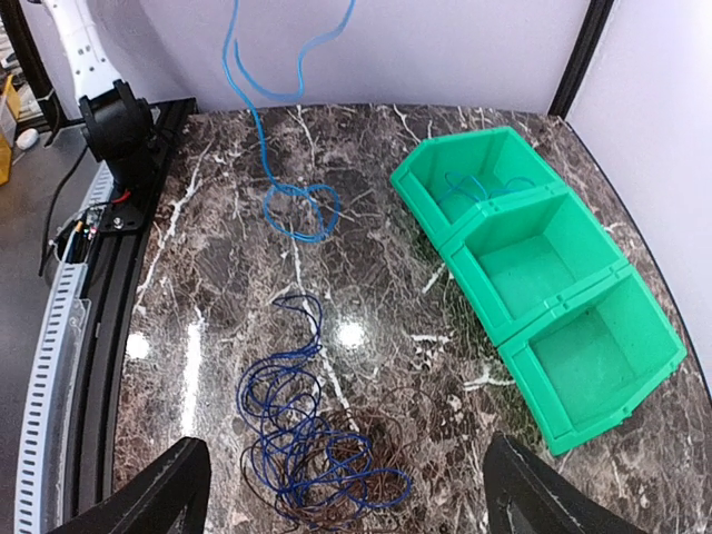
[request] Which is nearest the camera out of the point at x=276, y=415 and the point at x=541, y=106?
[reply] the point at x=276, y=415
[request] How far would I have to move to get from the point at x=332, y=285 to the point at x=142, y=414 in a straight line? Answer in millimeters.
[reply] 236 mm
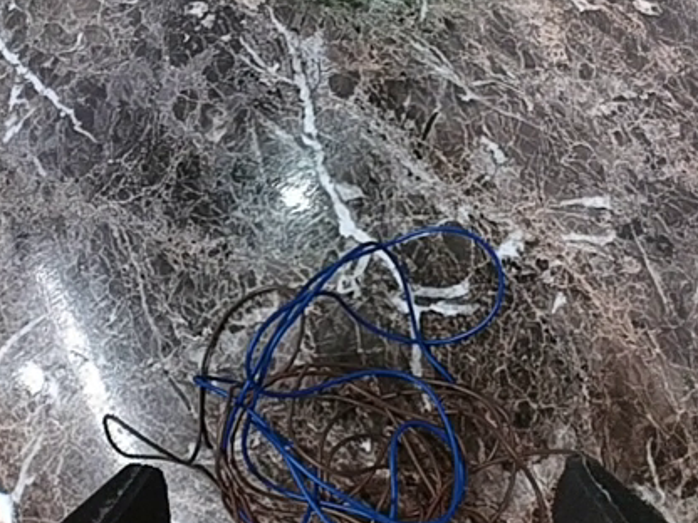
[request] How far would I have to move to get from the point at x=591, y=113 to the point at x=336, y=396 in a straight line? Answer in millimeters.
[reply] 173 mm
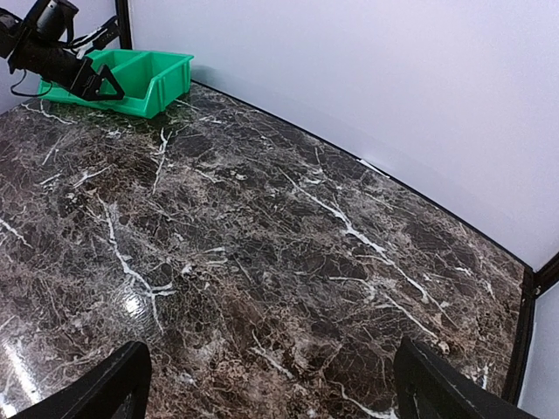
[request] How far would I have to move to get from the point at x=210, y=41 to the point at x=203, y=392 in a straight line? Answer in millimeters.
[reply] 646 mm
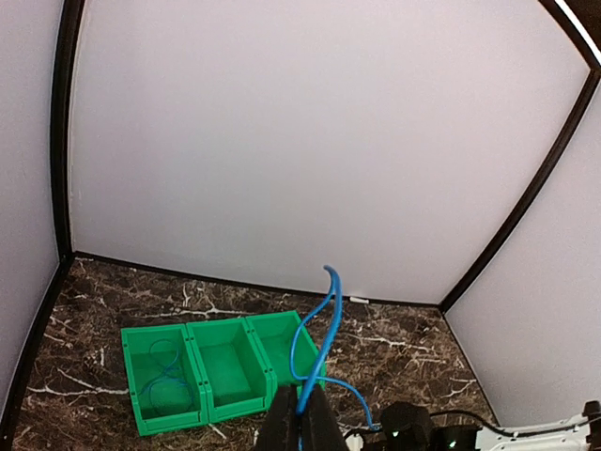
[request] How far would I have to move to get from the point at x=200, y=376 to the point at x=120, y=190 in a straight line? Answer in millimeters.
[reply] 412 mm
